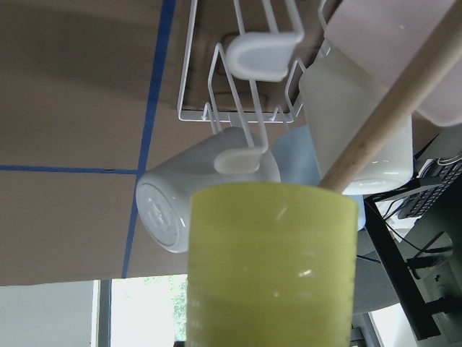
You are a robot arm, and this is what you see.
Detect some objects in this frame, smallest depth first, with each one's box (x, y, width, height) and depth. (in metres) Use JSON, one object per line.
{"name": "wooden stick", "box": [320, 0, 142, 192], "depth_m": 0.114}
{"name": "white wire dish rack", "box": [178, 0, 127, 174], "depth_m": 0.123}
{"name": "white mug", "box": [136, 127, 144, 125], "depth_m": 0.200}
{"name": "white mug", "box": [299, 49, 114, 146], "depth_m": 0.209}
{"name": "light blue cup", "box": [272, 125, 93, 105], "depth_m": 0.269}
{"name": "black keyboard", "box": [398, 160, 64, 59], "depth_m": 0.893}

